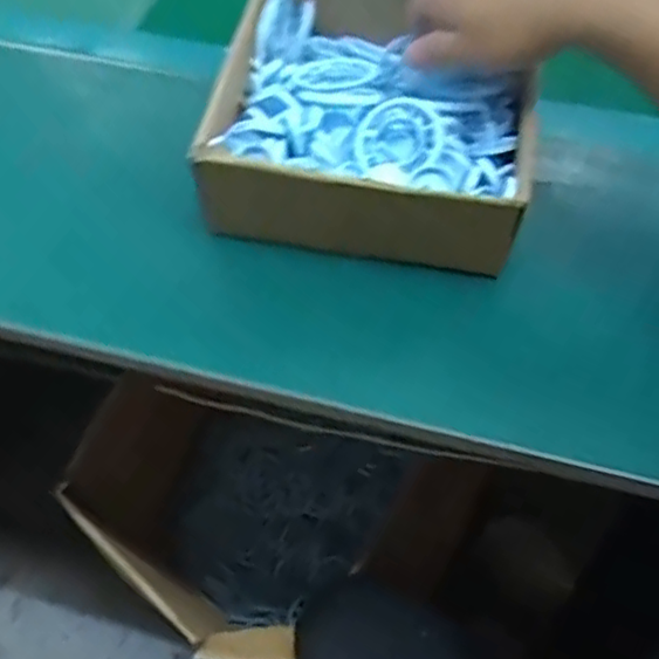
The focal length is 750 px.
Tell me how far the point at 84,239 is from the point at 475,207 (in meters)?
0.369

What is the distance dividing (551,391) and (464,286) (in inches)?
3.98

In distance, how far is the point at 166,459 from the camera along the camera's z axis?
1040 mm

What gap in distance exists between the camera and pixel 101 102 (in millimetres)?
607

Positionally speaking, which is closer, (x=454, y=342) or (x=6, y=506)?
(x=454, y=342)

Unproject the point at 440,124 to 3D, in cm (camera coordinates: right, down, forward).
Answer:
(7.0, -12.9, 48.2)

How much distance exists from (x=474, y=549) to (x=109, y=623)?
0.551 m

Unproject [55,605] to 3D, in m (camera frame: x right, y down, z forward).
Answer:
(-0.408, 0.412, 1.091)

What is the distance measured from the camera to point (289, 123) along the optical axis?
48.7cm

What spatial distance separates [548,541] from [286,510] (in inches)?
14.25

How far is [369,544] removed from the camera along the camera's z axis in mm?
961

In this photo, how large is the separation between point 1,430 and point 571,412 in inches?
31.50

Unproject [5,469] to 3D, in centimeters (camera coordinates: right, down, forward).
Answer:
(-46.2, 20.0, 104.5)

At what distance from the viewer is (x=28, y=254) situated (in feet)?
2.222

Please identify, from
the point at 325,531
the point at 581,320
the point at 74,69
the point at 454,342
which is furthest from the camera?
the point at 325,531

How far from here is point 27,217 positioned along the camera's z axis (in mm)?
665

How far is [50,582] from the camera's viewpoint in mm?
1095

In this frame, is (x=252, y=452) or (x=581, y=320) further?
(x=252, y=452)

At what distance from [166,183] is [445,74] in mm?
235

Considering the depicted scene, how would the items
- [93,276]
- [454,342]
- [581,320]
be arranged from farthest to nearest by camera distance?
[93,276] → [454,342] → [581,320]

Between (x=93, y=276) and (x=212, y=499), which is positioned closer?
(x=93, y=276)

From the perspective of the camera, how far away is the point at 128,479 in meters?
1.029

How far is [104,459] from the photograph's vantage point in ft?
3.343
